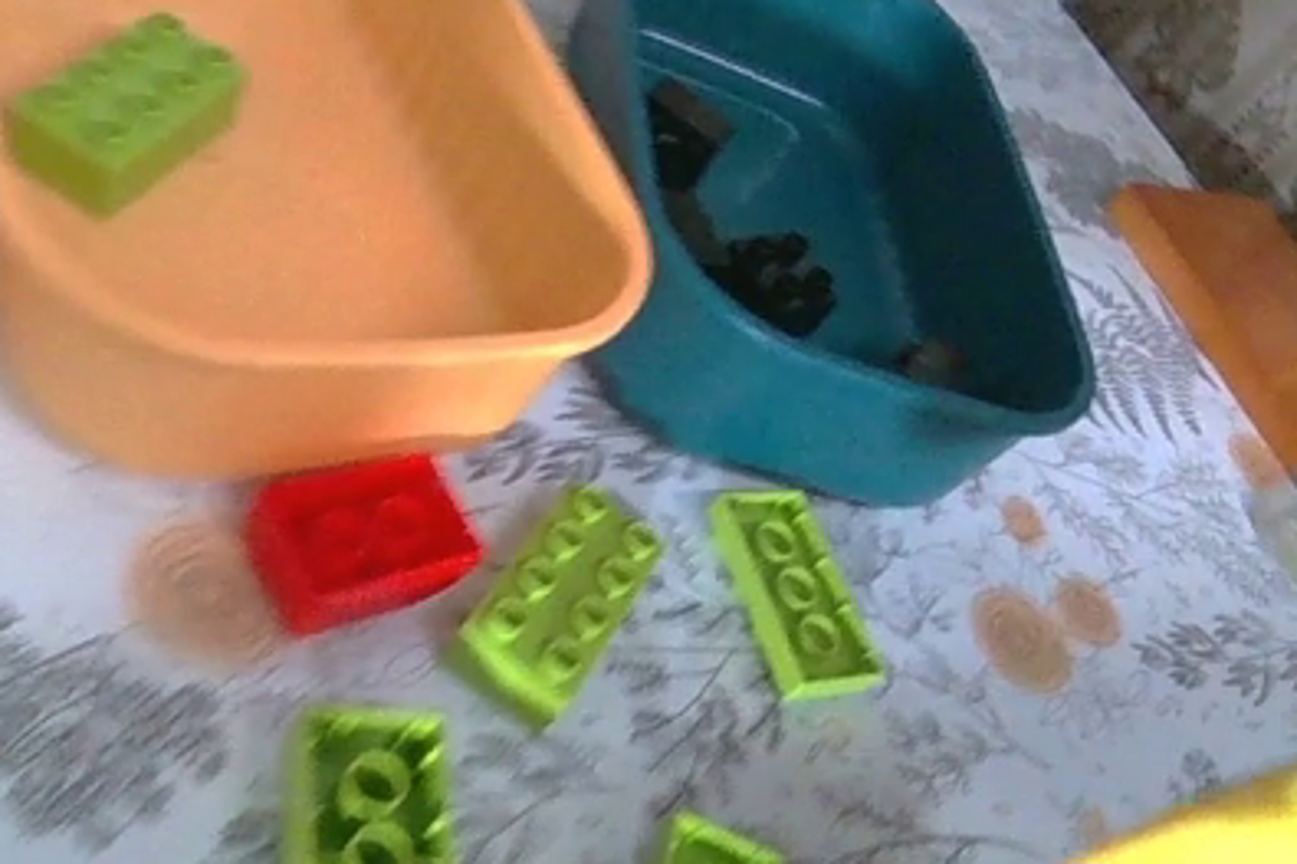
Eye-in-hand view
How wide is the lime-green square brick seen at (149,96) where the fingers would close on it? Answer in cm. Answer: 3.5cm.
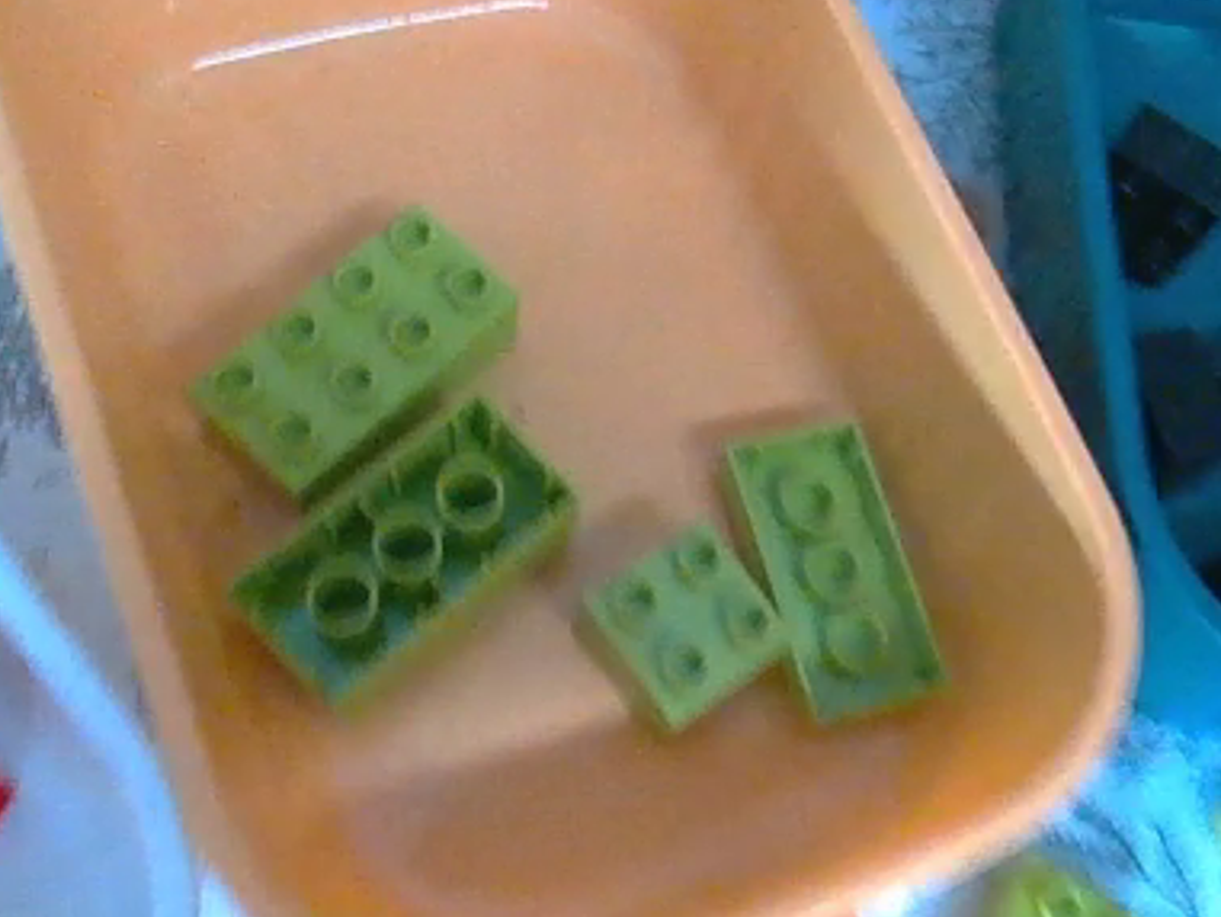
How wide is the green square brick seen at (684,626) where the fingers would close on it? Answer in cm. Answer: 3.3cm.
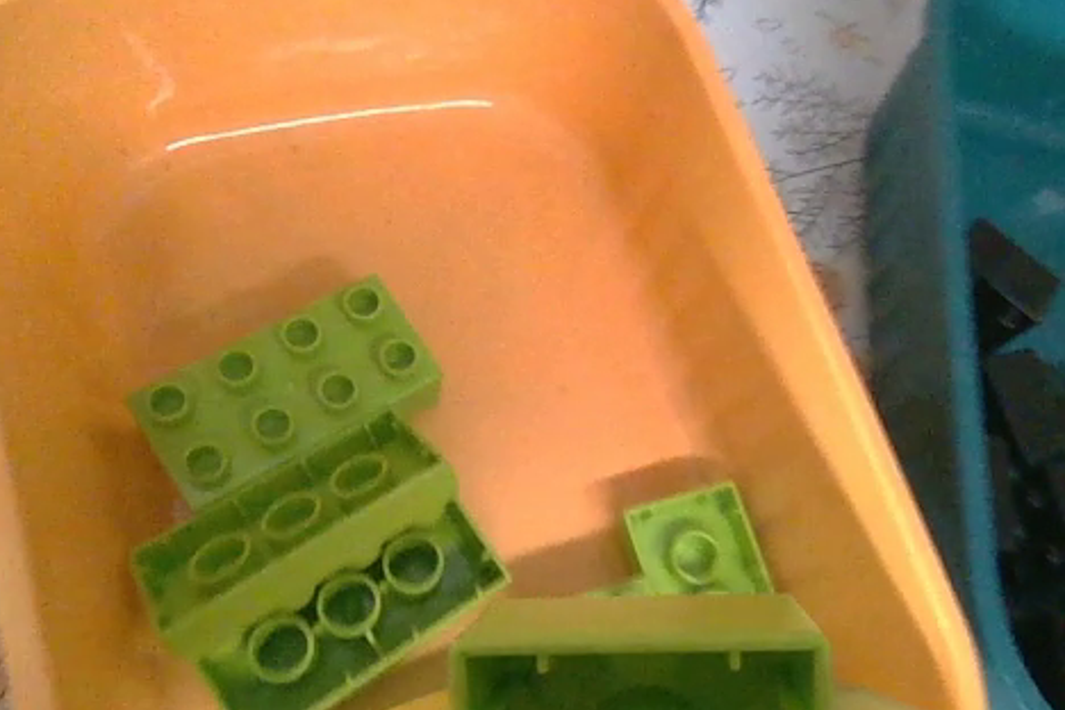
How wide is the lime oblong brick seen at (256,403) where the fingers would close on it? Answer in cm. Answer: 3.0cm.
